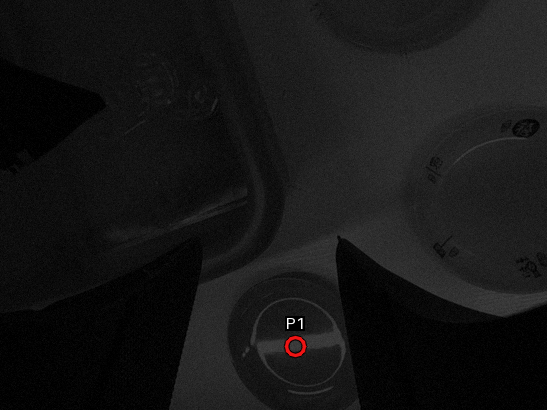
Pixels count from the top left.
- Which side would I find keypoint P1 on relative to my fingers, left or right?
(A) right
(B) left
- (A)
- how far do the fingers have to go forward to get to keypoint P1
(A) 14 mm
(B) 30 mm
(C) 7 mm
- (B)
